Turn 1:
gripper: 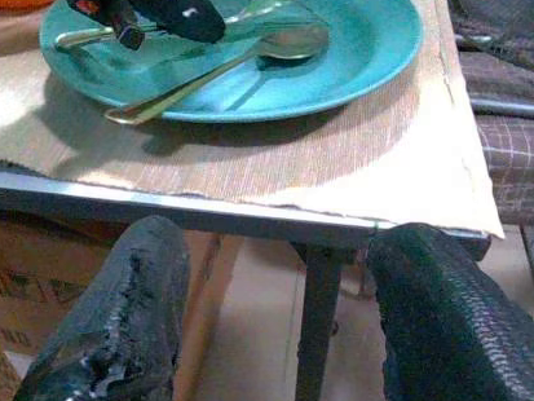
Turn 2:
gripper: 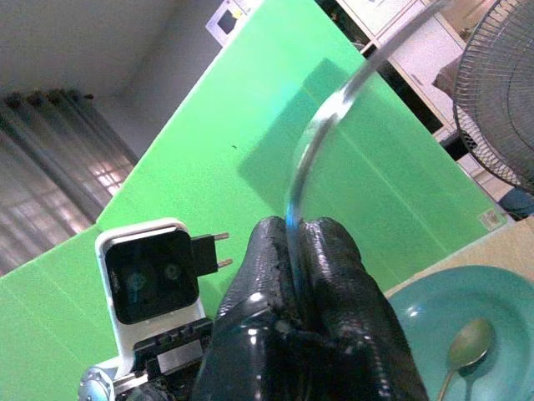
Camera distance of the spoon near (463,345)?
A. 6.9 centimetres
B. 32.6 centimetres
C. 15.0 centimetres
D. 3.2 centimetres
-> B
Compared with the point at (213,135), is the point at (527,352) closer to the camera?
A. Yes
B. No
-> A
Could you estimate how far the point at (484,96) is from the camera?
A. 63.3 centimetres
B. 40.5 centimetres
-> A
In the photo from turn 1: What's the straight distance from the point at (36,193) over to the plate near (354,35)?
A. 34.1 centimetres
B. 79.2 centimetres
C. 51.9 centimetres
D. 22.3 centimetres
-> D
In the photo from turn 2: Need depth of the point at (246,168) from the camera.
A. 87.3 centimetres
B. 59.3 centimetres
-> B
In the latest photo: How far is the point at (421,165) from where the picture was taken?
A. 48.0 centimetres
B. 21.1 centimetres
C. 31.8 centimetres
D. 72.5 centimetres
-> A
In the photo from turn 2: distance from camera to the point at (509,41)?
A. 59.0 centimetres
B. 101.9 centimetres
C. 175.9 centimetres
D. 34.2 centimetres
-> A
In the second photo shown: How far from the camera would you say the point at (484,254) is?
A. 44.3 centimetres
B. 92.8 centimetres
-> A
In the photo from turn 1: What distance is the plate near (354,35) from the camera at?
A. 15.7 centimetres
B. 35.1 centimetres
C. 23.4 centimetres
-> B
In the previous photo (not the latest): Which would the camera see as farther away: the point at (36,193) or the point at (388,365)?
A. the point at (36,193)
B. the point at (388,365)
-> A
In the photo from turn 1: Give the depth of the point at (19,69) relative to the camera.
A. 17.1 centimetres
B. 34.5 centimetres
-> B
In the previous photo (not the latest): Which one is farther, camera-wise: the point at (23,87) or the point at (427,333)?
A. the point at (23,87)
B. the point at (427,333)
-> A
